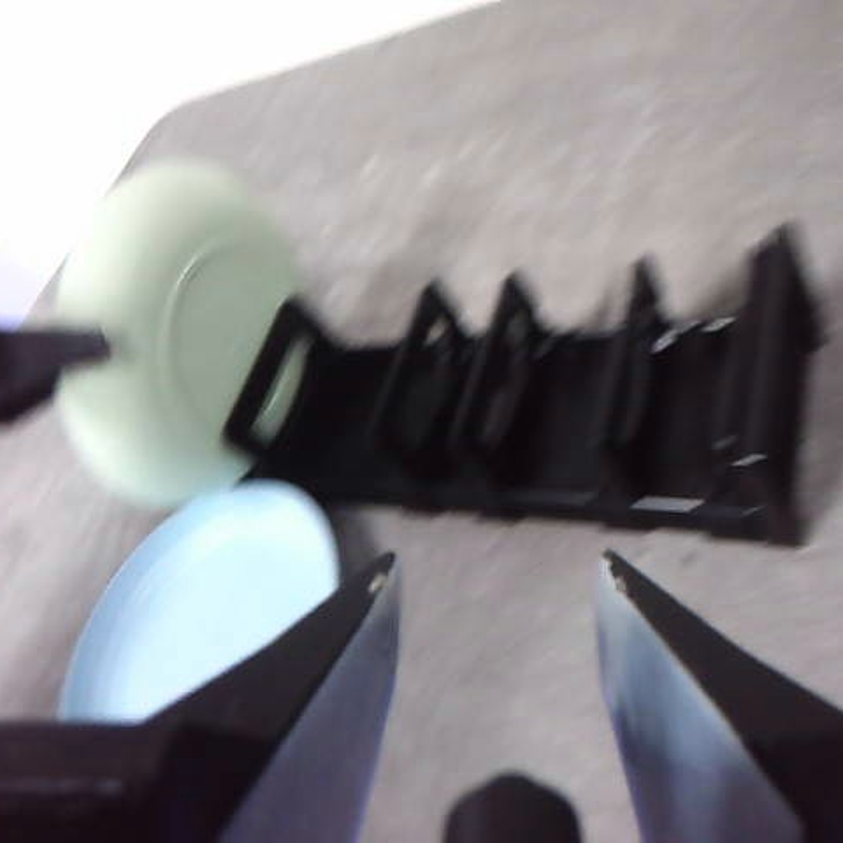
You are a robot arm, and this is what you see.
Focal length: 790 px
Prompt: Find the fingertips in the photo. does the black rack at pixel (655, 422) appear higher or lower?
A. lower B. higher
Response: B

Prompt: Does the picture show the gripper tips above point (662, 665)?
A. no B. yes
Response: B

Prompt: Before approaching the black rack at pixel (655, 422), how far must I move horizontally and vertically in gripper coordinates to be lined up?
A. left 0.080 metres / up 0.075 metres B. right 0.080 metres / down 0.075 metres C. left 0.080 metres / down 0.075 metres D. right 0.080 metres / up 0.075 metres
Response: B

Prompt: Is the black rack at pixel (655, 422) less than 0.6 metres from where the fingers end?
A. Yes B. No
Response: A

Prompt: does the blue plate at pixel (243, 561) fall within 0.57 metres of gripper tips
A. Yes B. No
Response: A

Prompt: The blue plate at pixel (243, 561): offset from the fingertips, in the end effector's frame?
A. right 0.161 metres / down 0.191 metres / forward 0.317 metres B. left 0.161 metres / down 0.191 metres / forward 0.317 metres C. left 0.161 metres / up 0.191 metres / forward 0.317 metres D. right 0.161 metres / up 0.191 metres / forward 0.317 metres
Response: B

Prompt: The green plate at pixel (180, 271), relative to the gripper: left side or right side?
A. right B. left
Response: B

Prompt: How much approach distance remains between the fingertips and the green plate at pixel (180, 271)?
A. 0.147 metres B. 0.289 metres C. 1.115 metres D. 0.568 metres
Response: B

